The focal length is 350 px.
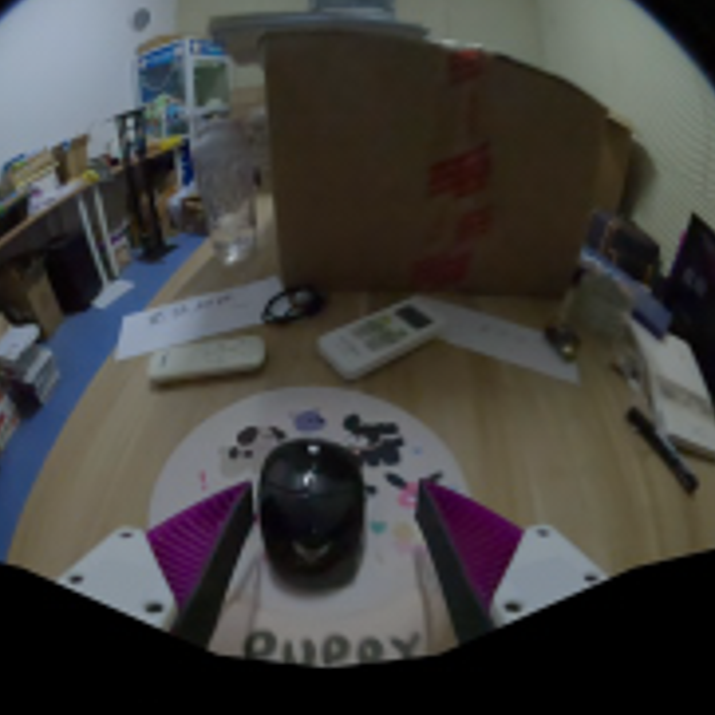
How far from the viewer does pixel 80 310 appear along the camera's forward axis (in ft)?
5.255

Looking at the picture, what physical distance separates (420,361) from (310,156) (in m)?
0.239

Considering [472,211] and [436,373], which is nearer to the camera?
[436,373]

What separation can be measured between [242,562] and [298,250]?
32.7cm

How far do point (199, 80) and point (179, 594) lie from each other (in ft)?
13.433

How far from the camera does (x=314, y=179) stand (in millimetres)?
328

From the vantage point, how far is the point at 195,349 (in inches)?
12.74

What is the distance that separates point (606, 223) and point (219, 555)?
6.361 feet

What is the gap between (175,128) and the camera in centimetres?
236.4

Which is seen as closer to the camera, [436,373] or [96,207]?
[436,373]

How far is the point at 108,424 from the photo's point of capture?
0.849 ft

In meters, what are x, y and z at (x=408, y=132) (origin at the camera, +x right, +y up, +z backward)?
(0.057, 0.228, -0.294)

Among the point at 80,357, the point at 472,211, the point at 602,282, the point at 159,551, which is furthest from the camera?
the point at 80,357

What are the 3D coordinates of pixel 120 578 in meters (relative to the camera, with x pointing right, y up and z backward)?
(-0.064, -0.062, -0.062)

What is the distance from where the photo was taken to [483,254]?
0.398 metres

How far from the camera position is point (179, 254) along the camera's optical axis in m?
2.121

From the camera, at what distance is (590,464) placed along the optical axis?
24.8 centimetres

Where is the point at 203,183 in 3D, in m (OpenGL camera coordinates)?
(-0.212, 0.246, -0.407)

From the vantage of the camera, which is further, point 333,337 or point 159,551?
point 333,337

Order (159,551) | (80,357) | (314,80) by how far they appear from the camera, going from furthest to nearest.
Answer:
(80,357)
(314,80)
(159,551)

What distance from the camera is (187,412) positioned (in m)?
0.279

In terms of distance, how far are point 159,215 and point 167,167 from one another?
0.548 meters

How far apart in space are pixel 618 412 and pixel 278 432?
0.352 meters
